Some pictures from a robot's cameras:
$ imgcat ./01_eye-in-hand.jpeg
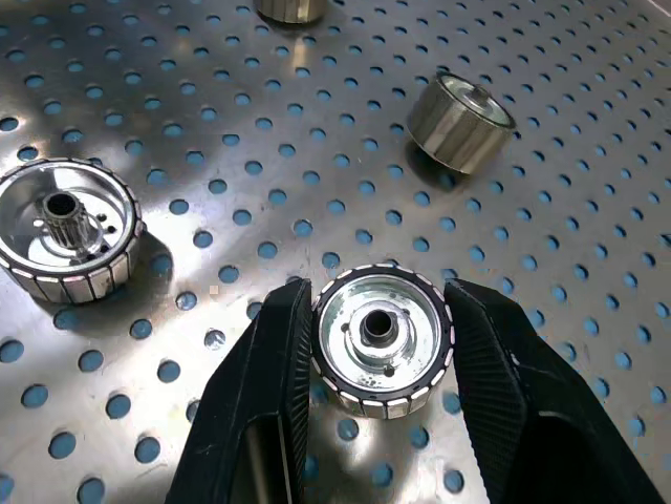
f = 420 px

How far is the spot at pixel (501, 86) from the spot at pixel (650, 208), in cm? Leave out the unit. 8.8
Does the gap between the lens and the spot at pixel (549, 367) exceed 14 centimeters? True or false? False.
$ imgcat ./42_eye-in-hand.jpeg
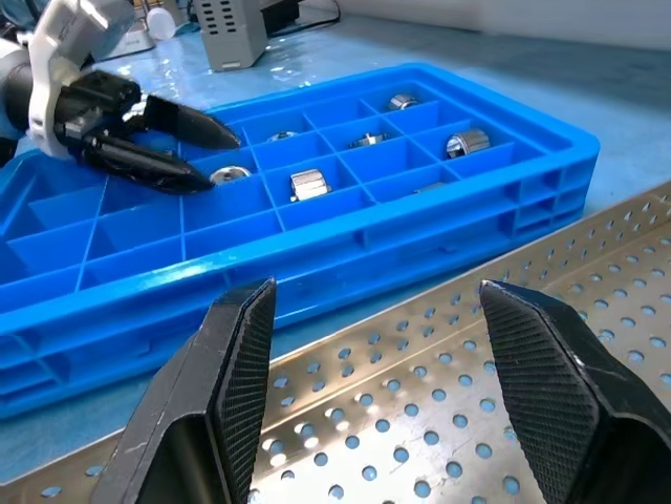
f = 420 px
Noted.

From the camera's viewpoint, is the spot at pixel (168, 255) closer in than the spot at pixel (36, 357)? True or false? False.
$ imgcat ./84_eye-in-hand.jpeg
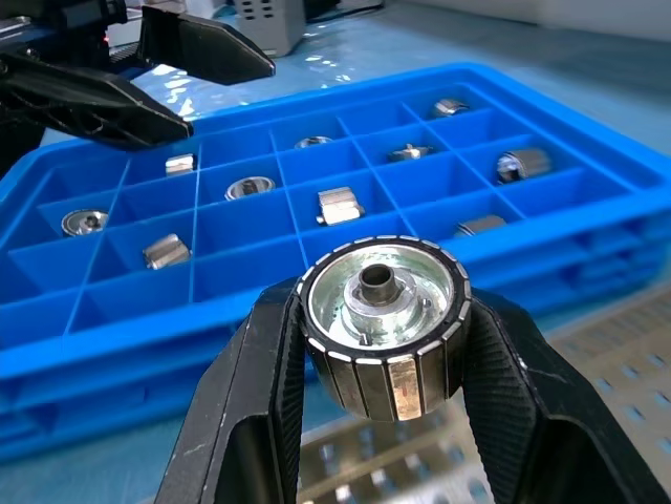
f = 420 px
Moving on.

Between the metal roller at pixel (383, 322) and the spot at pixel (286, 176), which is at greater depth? spot at pixel (286, 176)
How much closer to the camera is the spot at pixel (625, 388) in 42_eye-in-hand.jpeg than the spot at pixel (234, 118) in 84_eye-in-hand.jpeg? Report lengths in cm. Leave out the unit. 25.5
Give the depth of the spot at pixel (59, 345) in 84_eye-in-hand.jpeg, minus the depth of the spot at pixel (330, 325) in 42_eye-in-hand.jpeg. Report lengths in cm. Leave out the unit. -7.4
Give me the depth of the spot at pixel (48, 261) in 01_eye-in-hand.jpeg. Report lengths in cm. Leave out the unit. 10.9
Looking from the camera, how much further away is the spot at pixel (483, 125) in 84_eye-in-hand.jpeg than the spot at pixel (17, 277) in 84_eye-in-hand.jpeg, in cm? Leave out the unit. 7.2
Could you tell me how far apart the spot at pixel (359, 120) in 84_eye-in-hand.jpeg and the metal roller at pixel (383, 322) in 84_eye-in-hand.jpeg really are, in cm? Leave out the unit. 28.3
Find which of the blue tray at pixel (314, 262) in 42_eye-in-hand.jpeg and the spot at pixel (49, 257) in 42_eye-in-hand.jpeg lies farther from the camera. spot at pixel (49, 257) in 42_eye-in-hand.jpeg
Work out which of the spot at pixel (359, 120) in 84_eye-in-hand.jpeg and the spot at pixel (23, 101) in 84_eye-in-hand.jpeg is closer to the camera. spot at pixel (23, 101) in 84_eye-in-hand.jpeg
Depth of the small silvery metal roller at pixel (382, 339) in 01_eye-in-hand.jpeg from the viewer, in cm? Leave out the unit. 10.0
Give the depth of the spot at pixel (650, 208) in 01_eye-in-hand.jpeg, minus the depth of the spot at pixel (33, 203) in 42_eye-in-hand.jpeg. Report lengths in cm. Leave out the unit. -11.1
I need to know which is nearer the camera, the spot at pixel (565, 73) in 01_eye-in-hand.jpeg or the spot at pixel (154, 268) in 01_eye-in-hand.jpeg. spot at pixel (154, 268) in 01_eye-in-hand.jpeg
